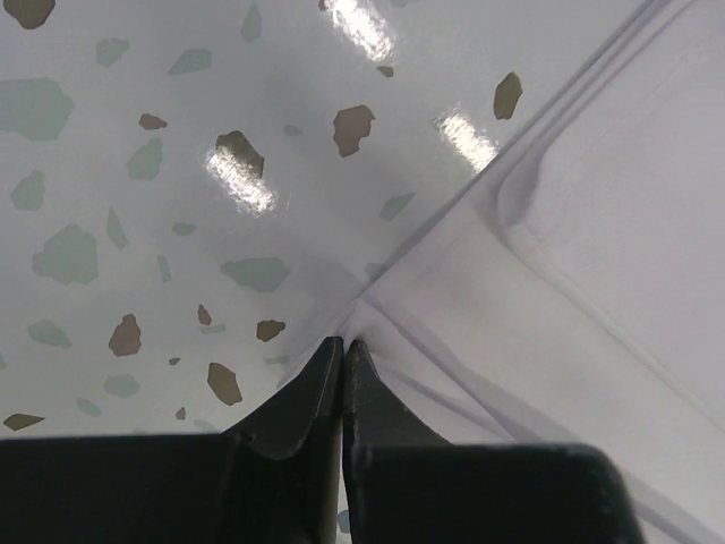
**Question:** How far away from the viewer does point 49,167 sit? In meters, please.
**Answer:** I'd estimate 0.150 m.

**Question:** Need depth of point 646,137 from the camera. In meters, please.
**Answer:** The depth is 0.142 m.

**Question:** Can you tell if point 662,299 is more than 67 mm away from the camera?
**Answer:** Yes

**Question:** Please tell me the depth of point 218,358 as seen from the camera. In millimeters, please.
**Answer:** 176 mm.

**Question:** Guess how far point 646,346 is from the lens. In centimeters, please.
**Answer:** 17.1 cm or so.

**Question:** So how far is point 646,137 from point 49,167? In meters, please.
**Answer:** Estimated: 0.200 m.

